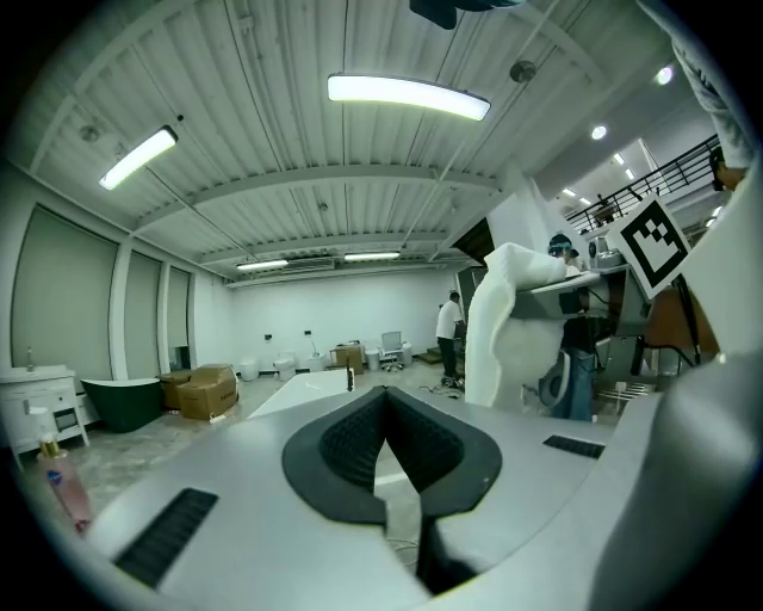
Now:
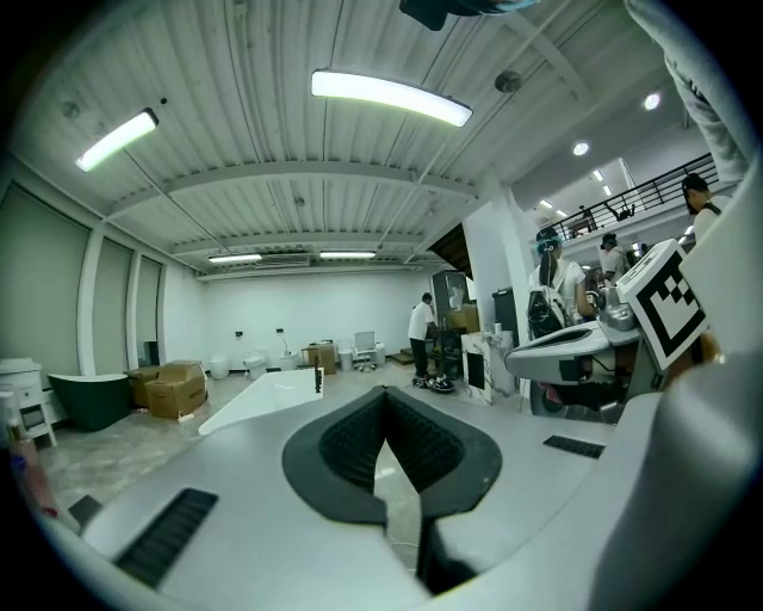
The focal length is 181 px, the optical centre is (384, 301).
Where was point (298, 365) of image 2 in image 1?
[326, 366]
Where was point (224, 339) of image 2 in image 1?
[254, 342]
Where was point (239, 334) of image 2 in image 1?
[268, 337]
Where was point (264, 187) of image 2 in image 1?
[287, 195]
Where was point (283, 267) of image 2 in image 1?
[309, 271]
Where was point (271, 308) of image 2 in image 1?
[298, 311]
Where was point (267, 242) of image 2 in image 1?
[292, 248]
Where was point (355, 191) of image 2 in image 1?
[377, 192]
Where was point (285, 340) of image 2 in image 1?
[313, 342]
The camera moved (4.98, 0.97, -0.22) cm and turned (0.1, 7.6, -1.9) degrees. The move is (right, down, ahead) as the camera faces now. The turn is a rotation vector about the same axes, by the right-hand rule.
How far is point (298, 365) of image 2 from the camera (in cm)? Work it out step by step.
In image 1: (326, 366)
Lens distortion: small
Without the rotation = (326, 366) rotated by (-0.1, -7.6, 1.9) degrees = (296, 367)
Shift in x = 296 - 298 = -2 px, too small to triangulate
Depth by eye ≈ 388.1 cm
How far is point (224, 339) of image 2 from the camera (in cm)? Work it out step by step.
In image 1: (254, 342)
Lens distortion: too large to triangulate
Depth by eye ≈ 387.2 cm
